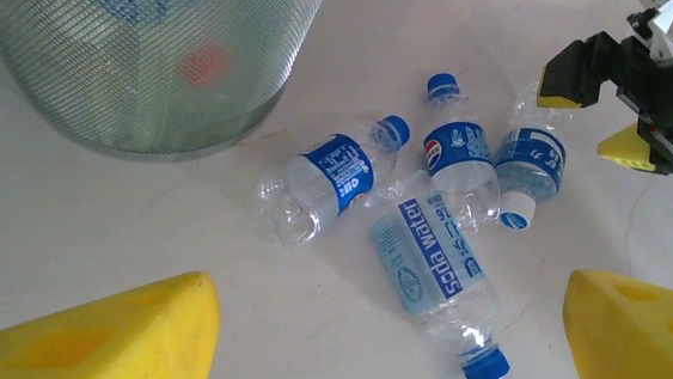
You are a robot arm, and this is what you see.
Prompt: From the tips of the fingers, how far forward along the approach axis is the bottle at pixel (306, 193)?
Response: 8.2 inches.

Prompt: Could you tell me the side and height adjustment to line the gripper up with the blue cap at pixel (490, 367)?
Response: 2.9 inches to the right, 9.0 inches down.

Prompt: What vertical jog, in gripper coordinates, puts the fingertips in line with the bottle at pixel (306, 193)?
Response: 4.6 inches down.

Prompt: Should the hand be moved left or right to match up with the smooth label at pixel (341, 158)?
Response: Left.

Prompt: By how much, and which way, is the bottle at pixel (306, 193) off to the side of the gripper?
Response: 2.2 inches to the left.

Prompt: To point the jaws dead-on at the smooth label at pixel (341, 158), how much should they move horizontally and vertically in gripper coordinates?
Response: 1.4 inches to the left, 4.2 inches down.

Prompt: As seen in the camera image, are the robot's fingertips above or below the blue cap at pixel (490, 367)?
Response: Above.

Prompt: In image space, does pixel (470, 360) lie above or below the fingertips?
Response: Below.

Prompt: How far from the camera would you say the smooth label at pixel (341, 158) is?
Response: 14.0 inches.

